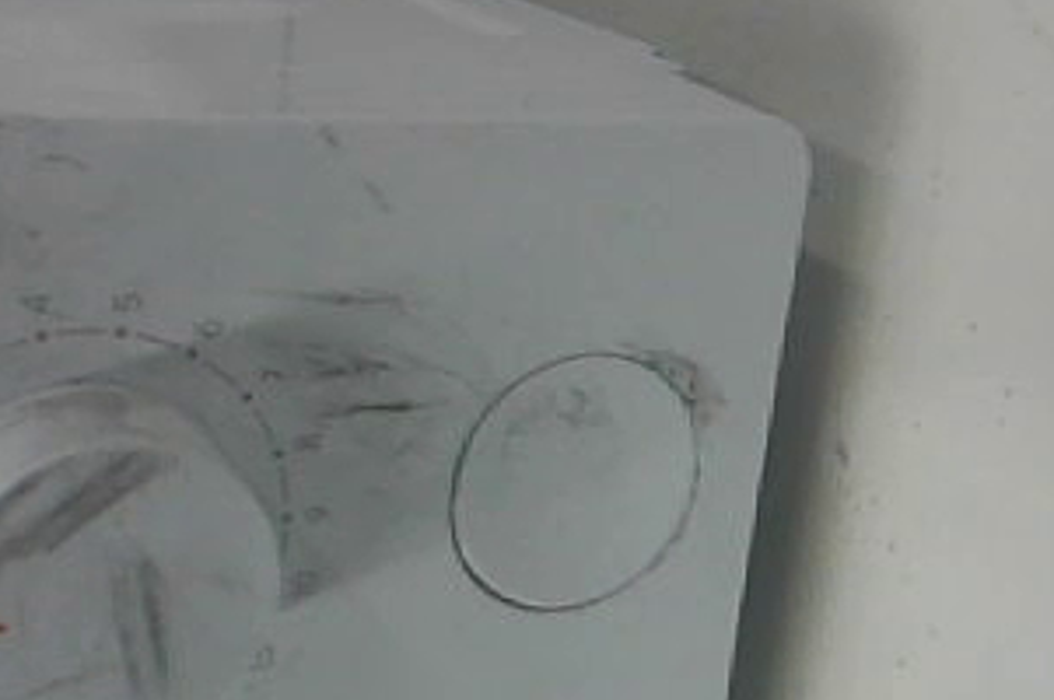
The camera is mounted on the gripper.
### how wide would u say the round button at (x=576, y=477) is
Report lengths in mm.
Approximately 35 mm

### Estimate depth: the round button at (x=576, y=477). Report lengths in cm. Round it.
Approximately 22 cm

